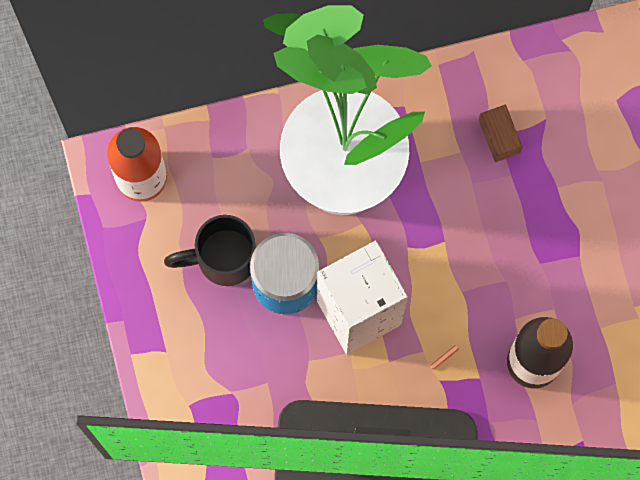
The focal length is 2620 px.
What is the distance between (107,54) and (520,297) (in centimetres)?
57.3

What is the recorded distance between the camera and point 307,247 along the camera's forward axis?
9.243 ft

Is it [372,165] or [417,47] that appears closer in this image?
[372,165]

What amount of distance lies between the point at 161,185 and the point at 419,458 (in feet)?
1.775

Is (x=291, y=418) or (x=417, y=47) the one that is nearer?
(x=291, y=418)

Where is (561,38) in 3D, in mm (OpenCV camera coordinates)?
(274, -228, 2972)

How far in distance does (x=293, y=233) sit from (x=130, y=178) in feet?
0.721

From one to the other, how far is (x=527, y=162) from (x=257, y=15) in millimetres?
376

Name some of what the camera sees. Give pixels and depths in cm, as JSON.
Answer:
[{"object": "mug", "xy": [219, 251], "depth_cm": 292.4}]

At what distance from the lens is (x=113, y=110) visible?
11.002ft

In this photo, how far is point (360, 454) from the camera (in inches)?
99.59

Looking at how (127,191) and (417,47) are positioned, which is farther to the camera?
(417,47)

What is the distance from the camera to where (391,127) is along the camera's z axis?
268.2 centimetres

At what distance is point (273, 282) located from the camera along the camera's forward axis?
2.811 meters

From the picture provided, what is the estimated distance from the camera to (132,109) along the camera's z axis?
3374 mm

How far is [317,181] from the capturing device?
2814 millimetres

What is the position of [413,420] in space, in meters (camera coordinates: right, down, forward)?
(0.103, 0.199, 2.886)

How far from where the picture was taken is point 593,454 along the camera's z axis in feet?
7.899
